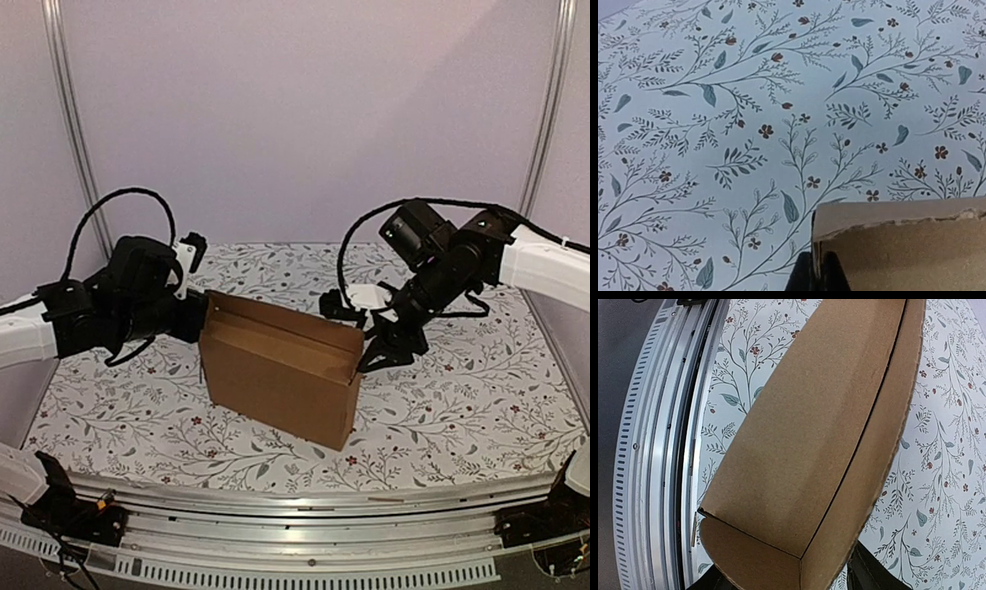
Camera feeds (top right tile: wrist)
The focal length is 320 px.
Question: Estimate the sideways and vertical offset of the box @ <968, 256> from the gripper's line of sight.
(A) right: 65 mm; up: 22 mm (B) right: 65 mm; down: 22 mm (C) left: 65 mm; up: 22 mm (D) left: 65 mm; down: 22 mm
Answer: (B)

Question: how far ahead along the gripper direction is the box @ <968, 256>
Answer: 15 mm

